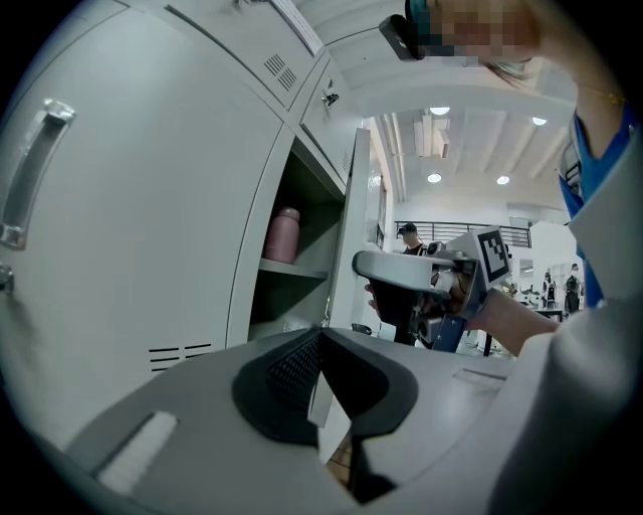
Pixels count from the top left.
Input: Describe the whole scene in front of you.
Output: A bank of pale grey metal lockers fills the left side, with one door open to show shelves and a pink bottle. On the right, a person's arm reaches in with a hand-held gripper device that carries a black-and-white square marker. Behind them is a bright white room with round ceiling lights, a railing and a few people in the distance.
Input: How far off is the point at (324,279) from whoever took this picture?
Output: Approximately 0.462m.
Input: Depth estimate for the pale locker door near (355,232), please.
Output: About 0.164m.
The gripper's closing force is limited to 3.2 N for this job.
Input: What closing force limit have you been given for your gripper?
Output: My closing force limit is 3.2 N.
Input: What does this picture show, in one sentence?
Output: A wide-angle view from a gripper shows an open grey locker with a pink bottle inside, next to a person using another hand-held gripper in a bright room.
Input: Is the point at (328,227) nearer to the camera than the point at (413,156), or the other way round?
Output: Going with the point at (328,227).
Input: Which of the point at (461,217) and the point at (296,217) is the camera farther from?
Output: Probably the point at (461,217).
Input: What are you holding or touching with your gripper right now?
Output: Nothing that can be seen.
